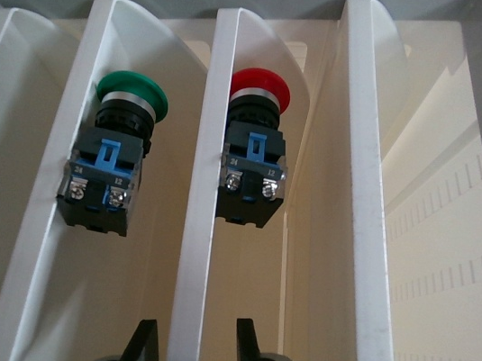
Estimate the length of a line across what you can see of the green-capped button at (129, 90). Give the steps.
Real size ≈ 3.5 cm
Edge pixels: (101, 79), (168, 105)
Size in pixels = √((168 − 101)² + (105 − 79)²) = 72 px
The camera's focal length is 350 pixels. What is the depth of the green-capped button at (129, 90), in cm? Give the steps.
Depth = focal length × real size ÷ size in pixels = 350 × 3.5 ÷ 72 = 17.0 cm
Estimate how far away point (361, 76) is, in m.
0.16
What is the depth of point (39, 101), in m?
0.22
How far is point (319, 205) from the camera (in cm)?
20.2
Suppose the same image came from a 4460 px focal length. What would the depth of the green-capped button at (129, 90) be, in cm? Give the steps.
Depth = focal length × real size ÷ size in pixels = 4460 × 3.5 ÷ 72 = 216.8 cm
